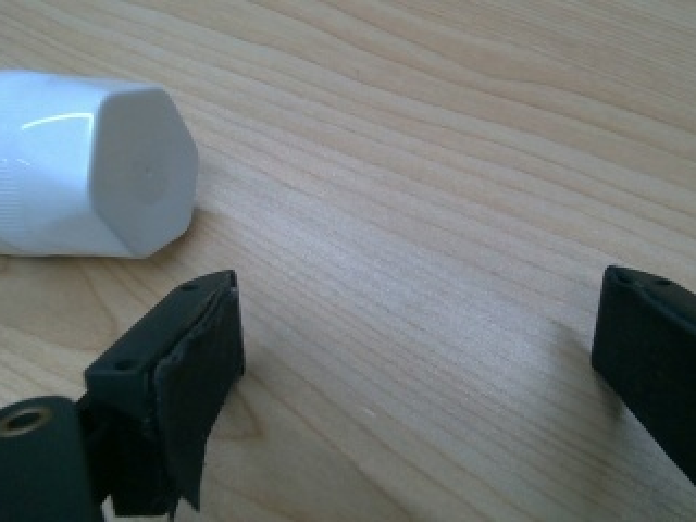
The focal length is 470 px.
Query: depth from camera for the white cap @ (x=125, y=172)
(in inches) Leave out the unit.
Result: 3.8
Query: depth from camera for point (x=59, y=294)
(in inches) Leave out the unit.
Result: 4.7
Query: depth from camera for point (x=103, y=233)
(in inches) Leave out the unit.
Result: 3.8
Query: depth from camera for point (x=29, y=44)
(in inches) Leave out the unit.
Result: 6.5
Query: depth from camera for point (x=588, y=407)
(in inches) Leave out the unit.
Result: 3.9
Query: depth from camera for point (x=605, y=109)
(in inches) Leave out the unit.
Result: 5.5
